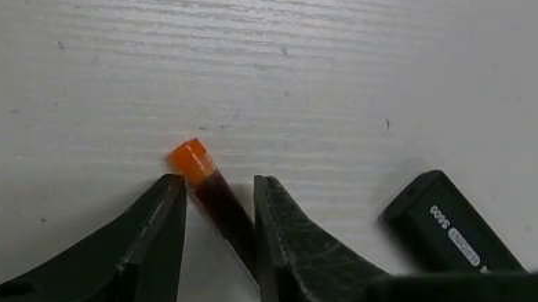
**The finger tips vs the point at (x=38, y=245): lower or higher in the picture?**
higher

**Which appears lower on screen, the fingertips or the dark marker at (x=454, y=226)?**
the dark marker at (x=454, y=226)

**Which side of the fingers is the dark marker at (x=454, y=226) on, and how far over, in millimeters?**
70 right

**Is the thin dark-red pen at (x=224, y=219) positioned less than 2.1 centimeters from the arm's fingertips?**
yes

